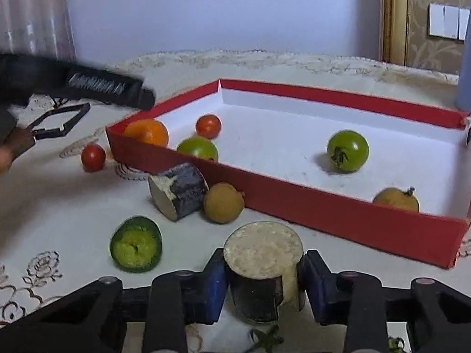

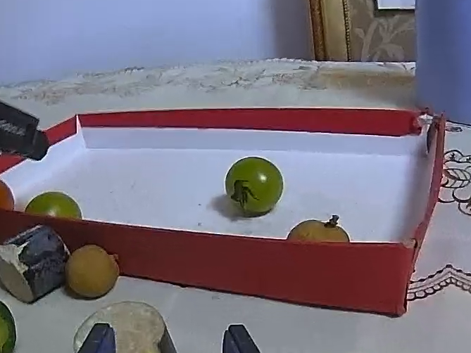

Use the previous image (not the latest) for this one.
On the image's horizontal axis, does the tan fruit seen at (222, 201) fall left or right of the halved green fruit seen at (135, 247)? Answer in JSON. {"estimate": "right"}
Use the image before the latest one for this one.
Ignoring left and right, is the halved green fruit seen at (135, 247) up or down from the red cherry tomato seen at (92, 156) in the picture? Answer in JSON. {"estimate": "down"}
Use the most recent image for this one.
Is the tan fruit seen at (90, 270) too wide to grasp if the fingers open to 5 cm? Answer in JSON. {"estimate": false}
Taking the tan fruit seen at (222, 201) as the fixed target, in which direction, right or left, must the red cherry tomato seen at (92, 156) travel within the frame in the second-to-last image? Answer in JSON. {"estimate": "right"}
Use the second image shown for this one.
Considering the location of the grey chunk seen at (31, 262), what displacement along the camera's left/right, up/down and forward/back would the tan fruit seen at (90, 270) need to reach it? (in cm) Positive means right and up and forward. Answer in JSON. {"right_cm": -3.1, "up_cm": 0.4, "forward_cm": 0.0}
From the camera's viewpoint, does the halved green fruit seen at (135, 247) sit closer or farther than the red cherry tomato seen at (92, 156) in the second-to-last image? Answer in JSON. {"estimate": "closer"}
